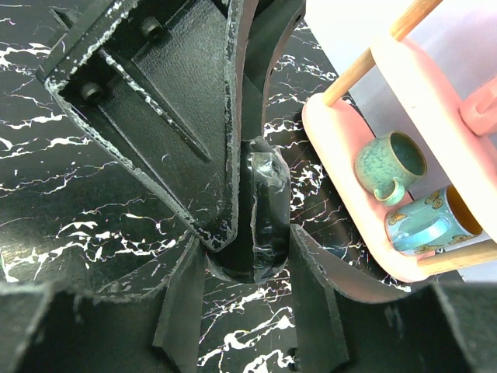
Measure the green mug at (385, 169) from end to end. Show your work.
Actual span: about 11.7 cm
Endpoints: (367, 189), (412, 141)
Apparent span = sqrt((412 - 367)^2 + (189 - 141)^2) = 66 px
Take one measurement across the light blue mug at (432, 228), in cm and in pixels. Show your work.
Actual span: about 7.8 cm
Endpoints: (420, 199), (441, 247)
Apparent span = sqrt((441 - 420)^2 + (247 - 199)^2) = 52 px
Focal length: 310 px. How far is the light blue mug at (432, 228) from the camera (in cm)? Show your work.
Distance = focal length * actual span / apparent span = 310 * 7.8 / 52 = 46.5 cm
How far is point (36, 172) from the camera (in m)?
0.323
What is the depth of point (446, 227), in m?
0.431
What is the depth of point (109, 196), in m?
0.351
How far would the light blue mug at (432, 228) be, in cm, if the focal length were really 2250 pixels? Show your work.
Distance = focal length * actual span / apparent span = 2250 * 7.8 / 52 = 337.5 cm
